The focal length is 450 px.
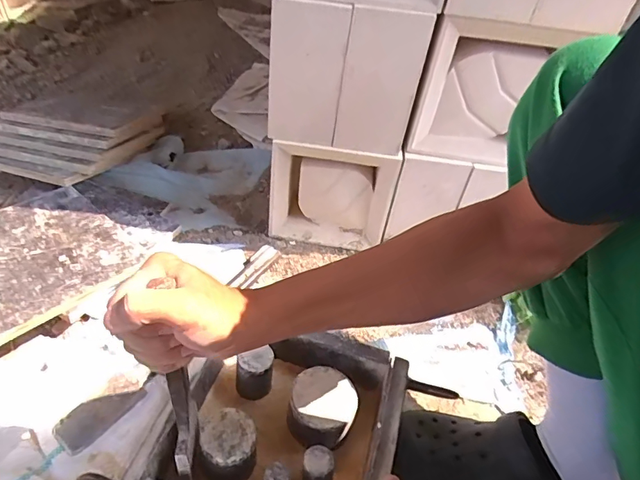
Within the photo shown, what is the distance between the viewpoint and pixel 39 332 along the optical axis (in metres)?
0.621

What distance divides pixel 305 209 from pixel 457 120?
0.284m

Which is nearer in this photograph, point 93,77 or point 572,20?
point 572,20

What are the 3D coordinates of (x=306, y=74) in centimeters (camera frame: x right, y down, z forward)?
(-1.9, -23.0, 62.4)

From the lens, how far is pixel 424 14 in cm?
56.7

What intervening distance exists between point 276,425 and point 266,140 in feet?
2.217

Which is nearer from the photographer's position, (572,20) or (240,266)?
(572,20)

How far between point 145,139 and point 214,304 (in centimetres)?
76.0

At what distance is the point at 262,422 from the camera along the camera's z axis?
53.9 centimetres

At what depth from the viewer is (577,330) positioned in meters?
0.450

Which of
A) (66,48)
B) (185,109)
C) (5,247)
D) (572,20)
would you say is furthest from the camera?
(66,48)

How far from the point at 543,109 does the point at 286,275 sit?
46.7 centimetres

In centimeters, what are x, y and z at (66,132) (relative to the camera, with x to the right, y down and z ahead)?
(-47.2, -20.0, 80.8)

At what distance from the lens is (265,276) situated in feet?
2.444

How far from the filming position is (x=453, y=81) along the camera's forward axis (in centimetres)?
64.6

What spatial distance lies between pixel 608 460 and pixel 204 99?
3.583 ft

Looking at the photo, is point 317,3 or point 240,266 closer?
point 317,3

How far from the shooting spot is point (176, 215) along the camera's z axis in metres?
0.810

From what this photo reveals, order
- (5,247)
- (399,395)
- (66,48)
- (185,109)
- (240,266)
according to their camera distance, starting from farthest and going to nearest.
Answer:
(66,48) → (185,109) → (240,266) → (5,247) → (399,395)

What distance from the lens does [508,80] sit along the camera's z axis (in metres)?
0.649

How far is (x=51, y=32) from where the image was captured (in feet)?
4.138

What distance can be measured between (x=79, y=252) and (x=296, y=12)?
0.464 metres

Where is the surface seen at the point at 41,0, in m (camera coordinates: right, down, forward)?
(-0.876, -0.754, 1.360)
